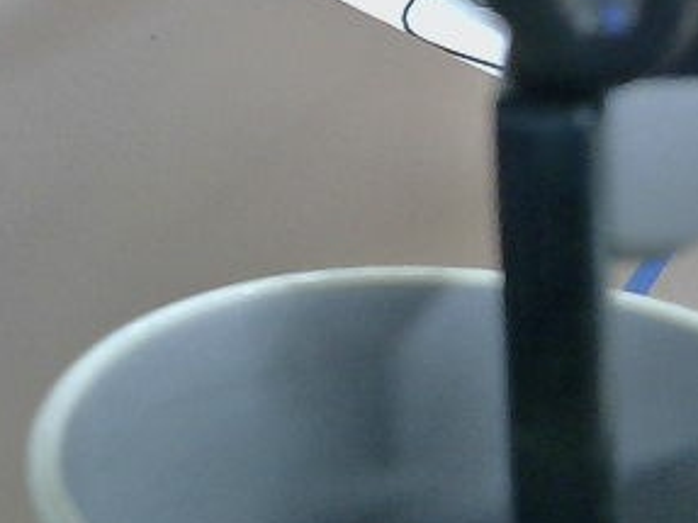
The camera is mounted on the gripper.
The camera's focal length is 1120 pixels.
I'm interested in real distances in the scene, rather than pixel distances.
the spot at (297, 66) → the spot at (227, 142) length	0.080 m
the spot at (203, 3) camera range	0.621 m
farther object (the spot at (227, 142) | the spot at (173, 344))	the spot at (227, 142)
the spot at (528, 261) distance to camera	0.100 m
